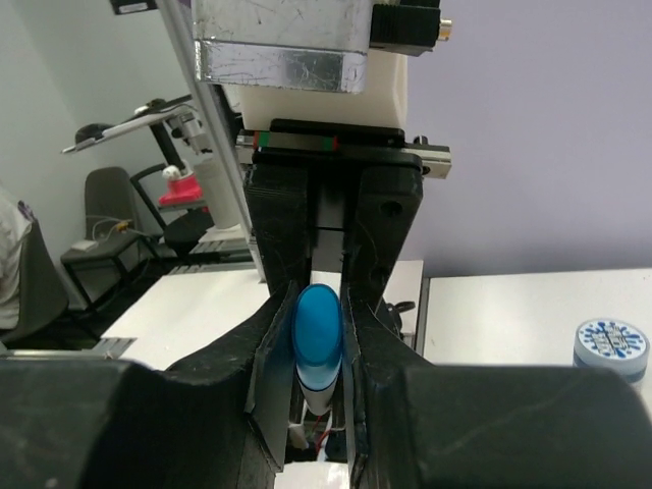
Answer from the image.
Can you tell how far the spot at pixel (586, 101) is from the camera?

Approx. 54.4 cm

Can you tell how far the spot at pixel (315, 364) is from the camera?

Approx. 11.3 cm

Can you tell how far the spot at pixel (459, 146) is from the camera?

Approx. 61.5 cm

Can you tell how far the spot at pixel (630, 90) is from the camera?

Approx. 52.6 cm

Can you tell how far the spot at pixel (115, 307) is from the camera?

Approx. 252.5 cm

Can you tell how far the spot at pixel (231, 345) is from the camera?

Approx. 8.7 cm

